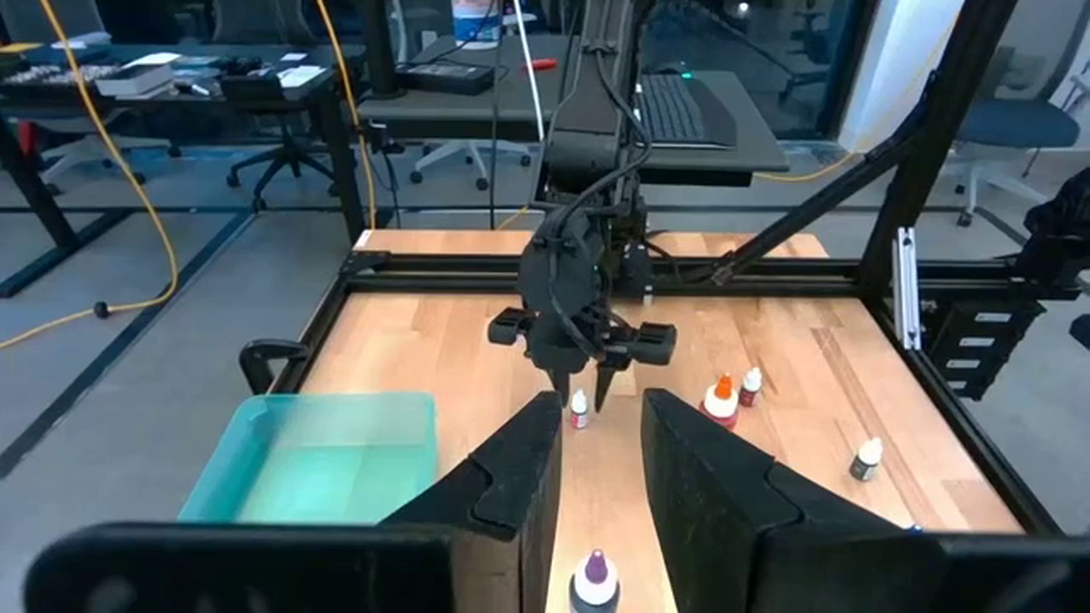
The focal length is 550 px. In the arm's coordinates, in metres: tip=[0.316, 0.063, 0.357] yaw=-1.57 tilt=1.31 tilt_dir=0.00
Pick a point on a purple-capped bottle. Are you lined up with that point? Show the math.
Purple-capped bottle: at (596, 584)
Going straight down, the gripper lands: below the picture
Gap right in the picture ≈ 0.018 m
Gap up in the picture ≈ 0.111 m
Picture right, in the arm's axes = (cos(yaw), sin(yaw)) = (cos(-1.57), sin(-1.57)) = (0.001, -1.000)
Picture up, in the arm's axes = (-sin(yaw), cos(yaw)) = (1.000, 0.001)
Move = gap right × picture right + gap up × picture up = 0.018 × (0.001, -1.000) + 0.111 × (1.000, 0.001) = (0.111, -0.018) m
Target = tip + move = (0.316, 0.063) + (0.111, -0.018) = (0.427, 0.045) m
Length of the move = √(0.111² + (-0.018)²) = 0.112 m
Lined up (within 0.02 m)? 0.112 ≥ 0.02, so no
